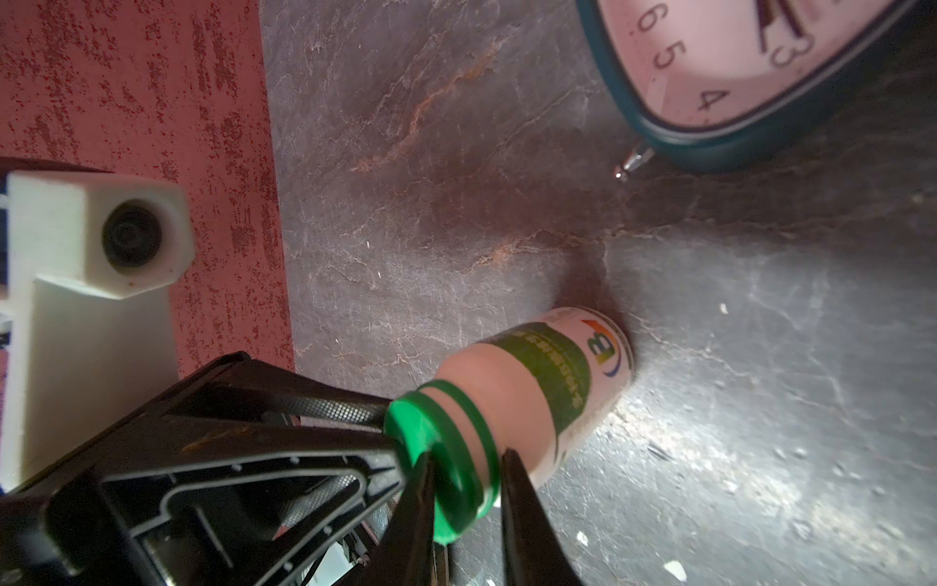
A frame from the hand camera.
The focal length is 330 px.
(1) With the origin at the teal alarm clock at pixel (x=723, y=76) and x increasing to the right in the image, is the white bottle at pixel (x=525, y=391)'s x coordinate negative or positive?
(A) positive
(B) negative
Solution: (B)
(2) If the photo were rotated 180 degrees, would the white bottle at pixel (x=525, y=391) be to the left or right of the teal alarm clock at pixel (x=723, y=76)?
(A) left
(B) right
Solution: (B)
